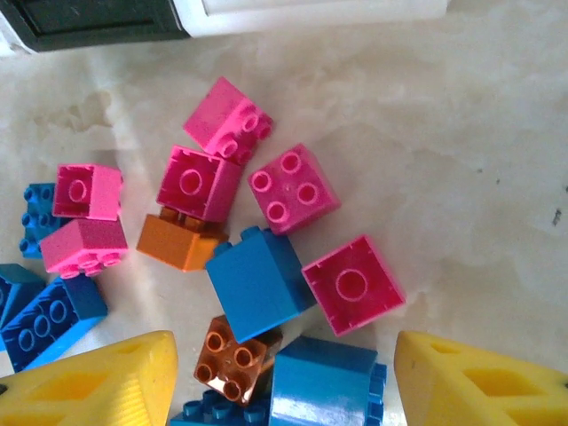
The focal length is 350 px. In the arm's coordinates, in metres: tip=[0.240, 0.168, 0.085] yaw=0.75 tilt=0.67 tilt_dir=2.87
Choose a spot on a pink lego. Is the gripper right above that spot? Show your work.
Pink lego: pixel (351, 283)
Going straight down, the gripper lands at: (335, 315)
Gap right in the picture ≈ 0.007 m
Gap up in the picture ≈ 0.013 m
Picture right, in the arm's axes = (cos(yaw), sin(yaw)) = (cos(0.75), sin(0.75)) = (0.732, 0.682)
Picture up, in the arm's axes = (-sin(yaw), cos(yaw)) = (-0.682, 0.732)
Move = gap right · picture right + gap up · picture up = 0.007 · (0.732, 0.682) + 0.013 · (-0.682, 0.732) = (-0.004, 0.014) m
Goal = tip + move = (0.240, 0.168) + (-0.004, 0.014) = (0.236, 0.182) m
Distance to move = √((-0.004)² + 0.014²) = 0.015 m
Lined up (within 0.02 m)? 0.015 < 0.02, so yes
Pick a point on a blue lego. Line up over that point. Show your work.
Blue lego: pixel (263, 290)
Going straight down, the gripper lands at: (335, 315)
Gap right in the picture ≈ -0.029 m
Gap up in the picture ≈ 0.010 m
Picture right, in the arm's axes = (cos(yaw), sin(yaw)) = (cos(0.75), sin(0.75)) = (0.732, 0.682)
Picture up, in the arm's axes = (-sin(yaw), cos(yaw)) = (-0.682, 0.732)
Move = gap right · picture right + gap up · picture up = -0.029 · (0.732, 0.682) + 0.010 · (-0.682, 0.732) = (-0.028, -0.012) m
Goal = tip + move = (0.240, 0.168) + (-0.028, -0.012) = (0.212, 0.156) m
Distance to move = √((-0.028)² + (-0.012)²) = 0.030 m
Lined up before moving (within 0.02 m)? 0.030 ≥ 0.02, so no
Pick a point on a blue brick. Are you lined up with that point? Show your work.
Blue brick: pixel (69, 306)
Going straight down, the gripper lands at: (335, 315)
Gap right in the picture ≈ -0.158 m
Gap up in the picture ≈ -0.004 m
Picture right, in the arm's axes = (cos(yaw), sin(yaw)) = (cos(0.75), sin(0.75)) = (0.732, 0.682)
Picture up, in the arm's axes = (-sin(yaw), cos(yaw)) = (-0.682, 0.732)
Move = gap right · picture right + gap up · picture up = -0.158 · (0.732, 0.682) + (-0.004) · (-0.682, 0.732) = (-0.113, -0.111) m
Goal = tip + move = (0.240, 0.168) + (-0.113, -0.111) = (0.127, 0.057) m
Distance to move = √((-0.113)² + (-0.111)²) = 0.158 m
Lined up (within 0.02 m)? 0.158 ≥ 0.02, so no
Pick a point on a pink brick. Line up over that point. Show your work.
Pink brick: pixel (293, 191)
Going straight down, the gripper lands at: (335, 315)
Gap right in the picture ≈ -0.020 m
Gap up in the picture ≈ 0.054 m
Picture right, in the arm's axes = (cos(yaw), sin(yaw)) = (cos(0.75), sin(0.75)) = (0.732, 0.682)
Picture up, in the arm's axes = (-sin(yaw), cos(yaw)) = (-0.682, 0.732)
Move = gap right · picture right + gap up · picture up = -0.020 · (0.732, 0.682) + 0.054 · (-0.682, 0.732) = (-0.051, 0.026) m
Goal = tip + move = (0.240, 0.168) + (-0.051, 0.026) = (0.189, 0.194) m
Distance to move = √((-0.051)² + 0.026²) = 0.057 m
Lined up before moving (within 0.02 m)? 0.057 ≥ 0.02, so no
